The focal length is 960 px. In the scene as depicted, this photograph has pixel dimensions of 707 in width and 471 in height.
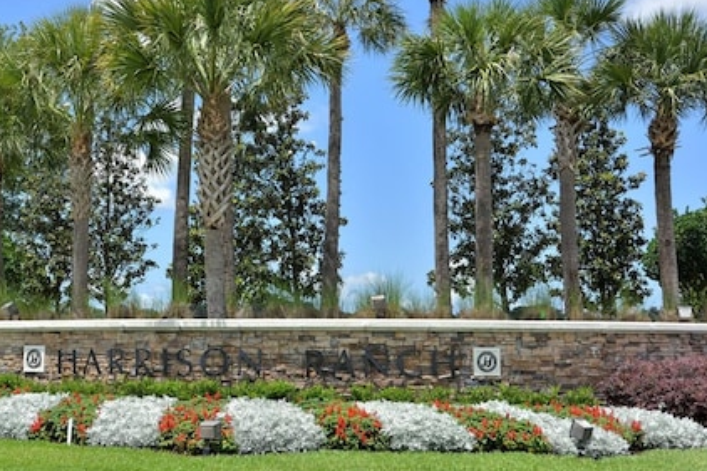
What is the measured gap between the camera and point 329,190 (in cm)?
1974

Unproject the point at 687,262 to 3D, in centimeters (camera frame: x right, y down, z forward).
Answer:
(704, 56, 2080)

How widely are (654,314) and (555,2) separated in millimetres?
6665

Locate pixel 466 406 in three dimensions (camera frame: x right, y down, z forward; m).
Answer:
(1.44, 2.18, 12.45)

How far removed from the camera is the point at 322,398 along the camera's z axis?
1320cm

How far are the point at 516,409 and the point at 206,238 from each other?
18.0 feet

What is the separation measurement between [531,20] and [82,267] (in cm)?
911

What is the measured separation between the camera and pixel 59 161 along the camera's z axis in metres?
20.6

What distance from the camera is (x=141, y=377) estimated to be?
570 inches

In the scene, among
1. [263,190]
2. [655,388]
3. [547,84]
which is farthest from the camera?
[263,190]

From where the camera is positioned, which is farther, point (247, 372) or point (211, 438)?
point (247, 372)

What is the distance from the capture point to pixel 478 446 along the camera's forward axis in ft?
36.8

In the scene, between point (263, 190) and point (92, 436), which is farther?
point (263, 190)

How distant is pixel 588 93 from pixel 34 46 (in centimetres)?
1044

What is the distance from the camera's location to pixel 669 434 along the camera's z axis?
12.0m

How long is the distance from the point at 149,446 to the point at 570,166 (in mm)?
10530

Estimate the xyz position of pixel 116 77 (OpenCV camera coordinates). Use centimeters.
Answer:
(-381, -254, 1515)

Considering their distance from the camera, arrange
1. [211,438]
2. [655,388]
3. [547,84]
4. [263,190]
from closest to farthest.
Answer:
[211,438] → [655,388] → [547,84] → [263,190]

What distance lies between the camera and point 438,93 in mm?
17790

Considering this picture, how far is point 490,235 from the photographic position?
18.0 meters

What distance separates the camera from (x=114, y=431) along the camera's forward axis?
1139cm

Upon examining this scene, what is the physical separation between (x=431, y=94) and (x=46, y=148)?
8047 mm
